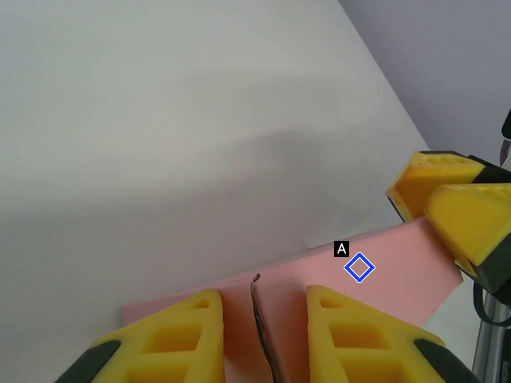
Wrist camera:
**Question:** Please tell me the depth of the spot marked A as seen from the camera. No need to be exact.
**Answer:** 11 cm

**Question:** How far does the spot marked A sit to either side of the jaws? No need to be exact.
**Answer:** right by 3 cm

